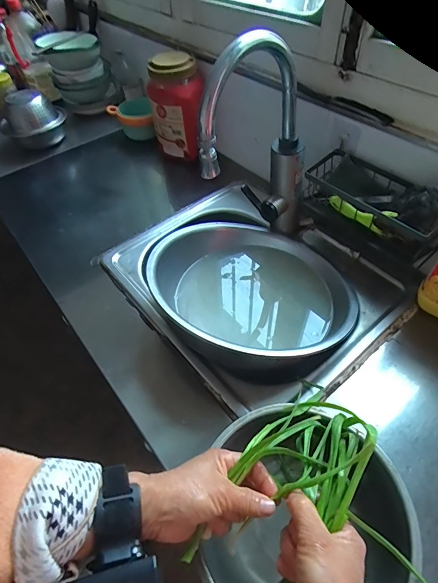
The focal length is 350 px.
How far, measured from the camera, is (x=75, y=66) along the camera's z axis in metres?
1.009

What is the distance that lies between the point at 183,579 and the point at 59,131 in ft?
3.562

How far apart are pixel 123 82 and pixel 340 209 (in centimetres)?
84.7

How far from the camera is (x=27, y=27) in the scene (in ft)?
3.483

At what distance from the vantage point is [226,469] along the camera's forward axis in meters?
0.332

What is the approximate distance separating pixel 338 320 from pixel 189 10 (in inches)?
30.41

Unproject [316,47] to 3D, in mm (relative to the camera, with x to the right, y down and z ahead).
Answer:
(173, -431, 620)

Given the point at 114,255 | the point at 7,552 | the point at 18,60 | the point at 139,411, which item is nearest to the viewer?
the point at 7,552

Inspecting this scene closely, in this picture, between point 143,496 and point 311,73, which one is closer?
point 143,496

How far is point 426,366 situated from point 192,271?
428mm

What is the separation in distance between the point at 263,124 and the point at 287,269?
35.6cm

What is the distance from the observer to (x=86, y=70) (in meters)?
1.034

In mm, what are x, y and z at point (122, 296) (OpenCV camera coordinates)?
(-178, 10, 650)

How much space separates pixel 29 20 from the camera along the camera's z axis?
1.056 meters

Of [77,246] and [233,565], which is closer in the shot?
[233,565]

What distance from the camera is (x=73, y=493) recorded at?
0.264 m

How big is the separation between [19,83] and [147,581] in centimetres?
141.0

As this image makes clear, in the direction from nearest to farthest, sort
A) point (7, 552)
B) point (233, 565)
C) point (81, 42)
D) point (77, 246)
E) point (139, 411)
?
point (7, 552)
point (233, 565)
point (139, 411)
point (77, 246)
point (81, 42)

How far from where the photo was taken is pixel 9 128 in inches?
37.85

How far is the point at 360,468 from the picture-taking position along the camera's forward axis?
0.318 metres

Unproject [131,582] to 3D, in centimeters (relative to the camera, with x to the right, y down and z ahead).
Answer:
(-6.5, 21.4, 25.9)

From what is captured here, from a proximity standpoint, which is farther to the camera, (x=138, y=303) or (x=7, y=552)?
(x=138, y=303)

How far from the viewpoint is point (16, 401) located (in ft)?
5.030
